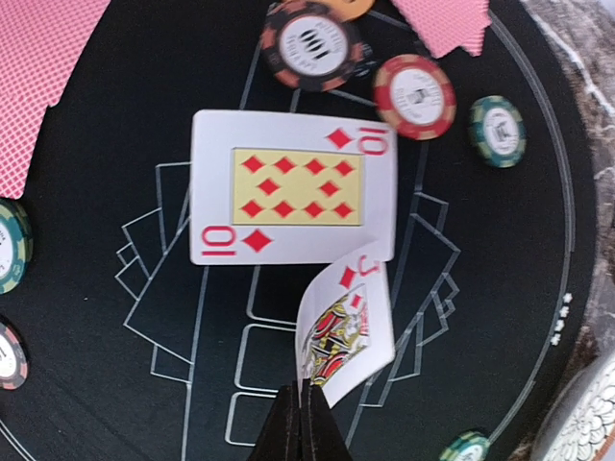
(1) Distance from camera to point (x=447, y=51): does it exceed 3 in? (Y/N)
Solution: Y
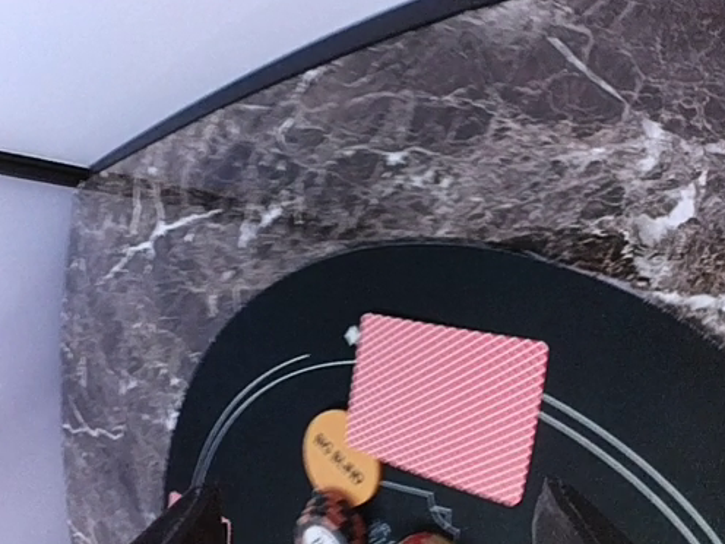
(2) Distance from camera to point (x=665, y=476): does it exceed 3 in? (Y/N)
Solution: Y
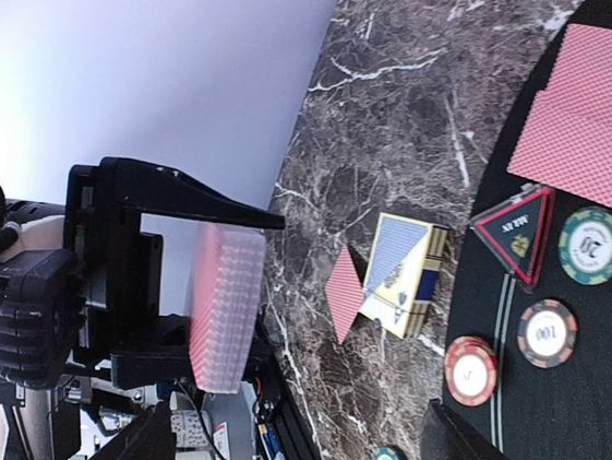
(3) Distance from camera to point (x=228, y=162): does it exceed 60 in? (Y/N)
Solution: N
